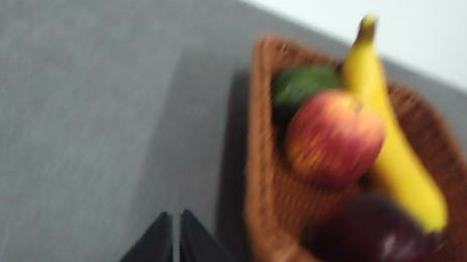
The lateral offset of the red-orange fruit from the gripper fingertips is 11 cm to the right.
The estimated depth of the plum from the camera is 26 cm.
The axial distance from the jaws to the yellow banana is 25 cm.
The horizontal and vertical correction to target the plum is 11 cm to the right and 9 cm down.
